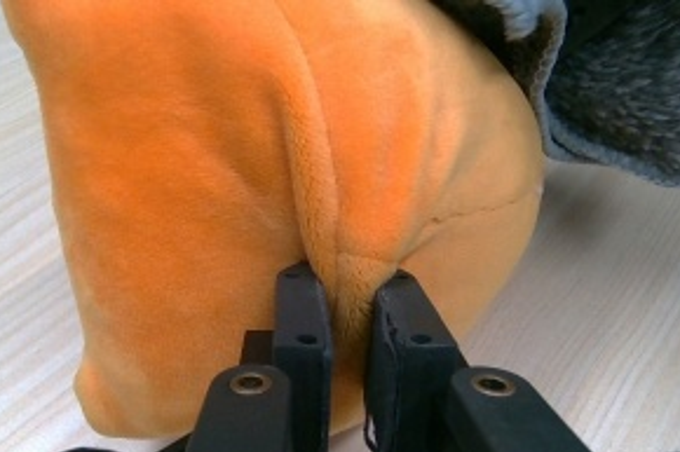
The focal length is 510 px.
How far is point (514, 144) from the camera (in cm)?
10.6
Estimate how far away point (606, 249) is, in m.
0.198
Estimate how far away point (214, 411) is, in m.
0.063
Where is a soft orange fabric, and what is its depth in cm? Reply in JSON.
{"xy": [277, 134], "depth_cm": 8.8}
